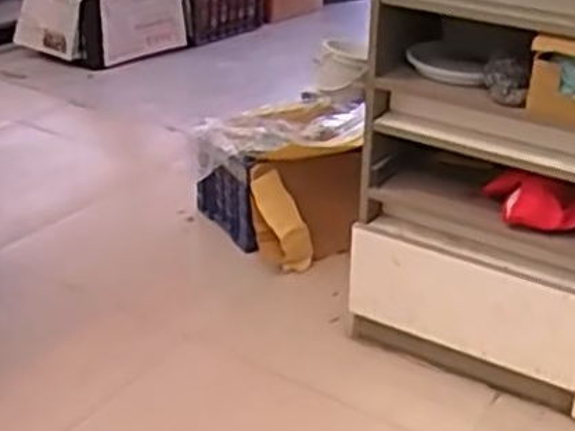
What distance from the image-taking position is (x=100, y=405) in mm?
1558

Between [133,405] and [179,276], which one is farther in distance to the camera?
[179,276]

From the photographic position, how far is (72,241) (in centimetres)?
202.9

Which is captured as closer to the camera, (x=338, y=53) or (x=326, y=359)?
(x=326, y=359)

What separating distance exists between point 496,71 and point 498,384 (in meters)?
0.569

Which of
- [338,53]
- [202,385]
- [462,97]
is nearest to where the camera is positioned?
[462,97]

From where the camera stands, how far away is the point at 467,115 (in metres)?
1.464

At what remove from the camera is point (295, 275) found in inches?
75.93

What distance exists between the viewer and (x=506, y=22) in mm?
1416

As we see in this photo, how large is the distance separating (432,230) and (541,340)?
0.887 feet

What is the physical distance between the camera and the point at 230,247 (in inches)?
79.88

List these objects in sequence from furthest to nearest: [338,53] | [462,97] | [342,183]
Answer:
1. [338,53]
2. [342,183]
3. [462,97]

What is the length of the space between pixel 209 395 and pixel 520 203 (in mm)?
643

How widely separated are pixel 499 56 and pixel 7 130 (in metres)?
1.604

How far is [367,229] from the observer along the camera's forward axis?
1631 millimetres

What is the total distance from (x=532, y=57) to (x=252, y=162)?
76.0 centimetres

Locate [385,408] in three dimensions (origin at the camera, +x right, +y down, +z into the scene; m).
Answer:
(0.175, 0.342, 1.566)

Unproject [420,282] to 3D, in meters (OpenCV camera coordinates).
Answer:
(0.244, 0.122, 1.611)

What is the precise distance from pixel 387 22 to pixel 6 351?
935mm

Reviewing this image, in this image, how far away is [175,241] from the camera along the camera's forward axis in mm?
2055

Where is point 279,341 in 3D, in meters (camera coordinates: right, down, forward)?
(-0.016, 0.249, 1.755)

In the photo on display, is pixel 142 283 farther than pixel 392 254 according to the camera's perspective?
Yes

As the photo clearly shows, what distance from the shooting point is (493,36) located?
1.517 m
